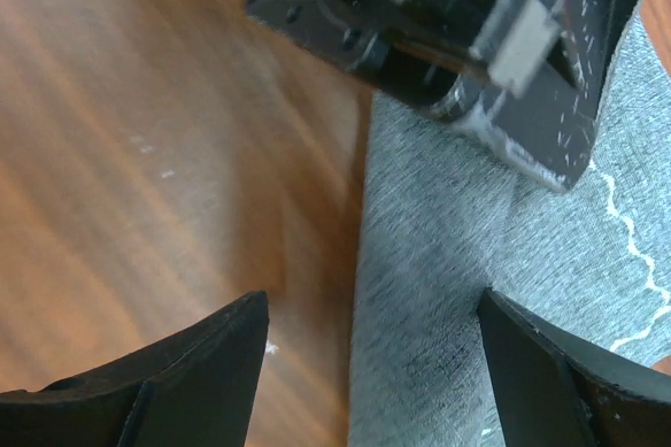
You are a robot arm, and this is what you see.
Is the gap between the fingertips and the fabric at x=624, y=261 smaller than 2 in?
nope

